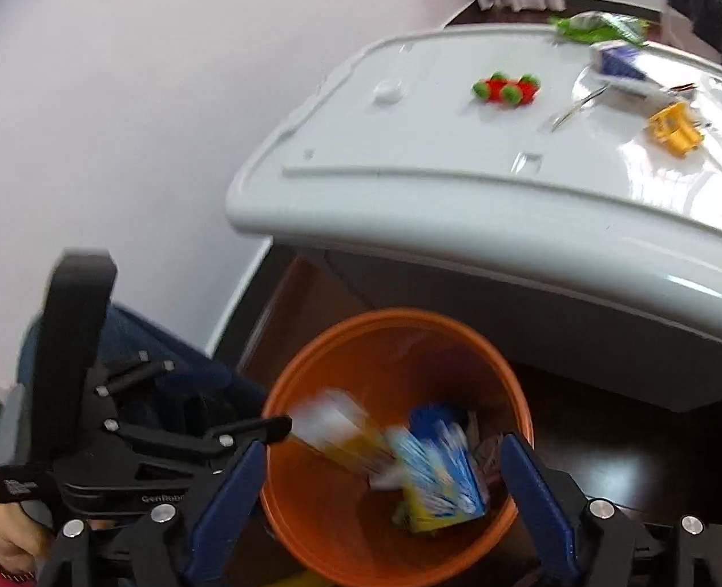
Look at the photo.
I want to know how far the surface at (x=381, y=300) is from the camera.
482 mm or so.
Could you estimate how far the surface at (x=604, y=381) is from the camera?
Estimated at 369 mm.
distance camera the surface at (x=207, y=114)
About 567 mm from the camera.
